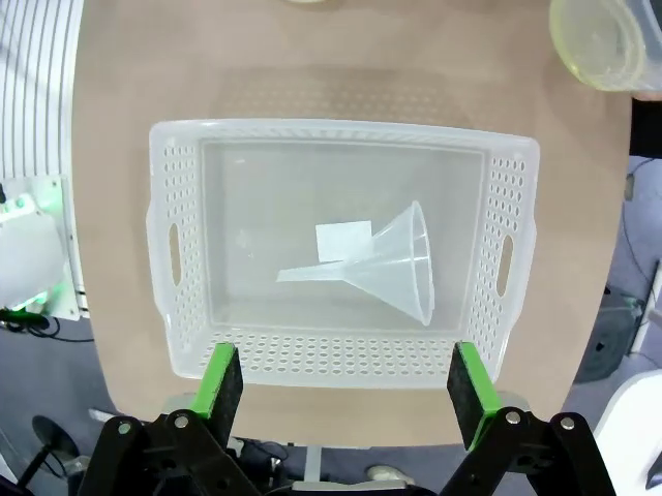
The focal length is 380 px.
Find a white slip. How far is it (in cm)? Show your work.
Pixel: (341, 241)
Opposite edges: (316, 244), (369, 239)
Size in pixels = sqrt((369 - 316)^2 + (244 - 239)^2) = 53 px
Real size ≈ 4.8 cm
Distance = focal length * real size / size in pixels = 380 * 4.8 / 53 = 34.4 cm
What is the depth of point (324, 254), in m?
0.347
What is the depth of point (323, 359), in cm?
33.2
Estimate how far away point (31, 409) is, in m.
1.536
